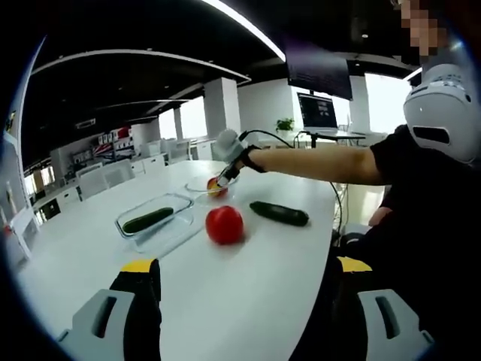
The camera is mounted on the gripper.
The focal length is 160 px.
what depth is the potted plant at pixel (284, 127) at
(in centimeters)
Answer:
271.7 centimeters.
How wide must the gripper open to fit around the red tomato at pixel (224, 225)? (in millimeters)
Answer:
71 millimeters.
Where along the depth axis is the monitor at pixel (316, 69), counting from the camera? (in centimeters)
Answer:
70.2 centimeters.
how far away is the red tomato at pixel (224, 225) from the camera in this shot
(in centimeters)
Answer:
28.2 centimeters.
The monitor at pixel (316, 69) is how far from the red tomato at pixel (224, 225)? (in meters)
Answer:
0.980 meters.
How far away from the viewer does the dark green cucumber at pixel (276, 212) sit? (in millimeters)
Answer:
353 millimeters.
